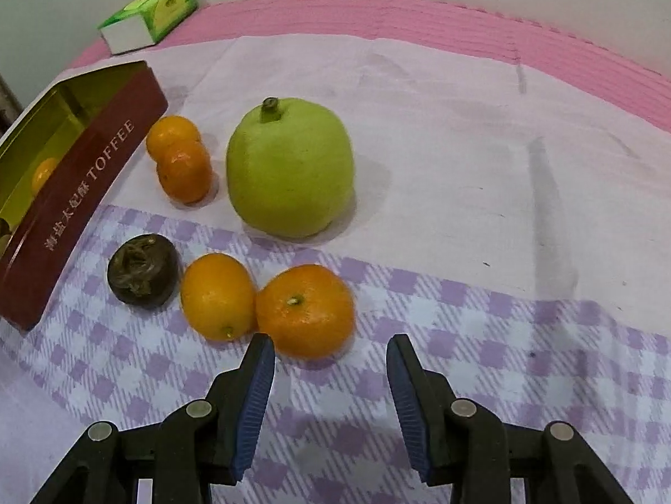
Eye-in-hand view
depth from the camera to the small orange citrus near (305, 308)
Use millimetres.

126 millimetres

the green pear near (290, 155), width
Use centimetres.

5.9 centimetres

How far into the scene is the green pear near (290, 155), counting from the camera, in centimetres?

13.7 centimetres

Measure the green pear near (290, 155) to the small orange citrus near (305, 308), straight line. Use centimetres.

6.3 centimetres

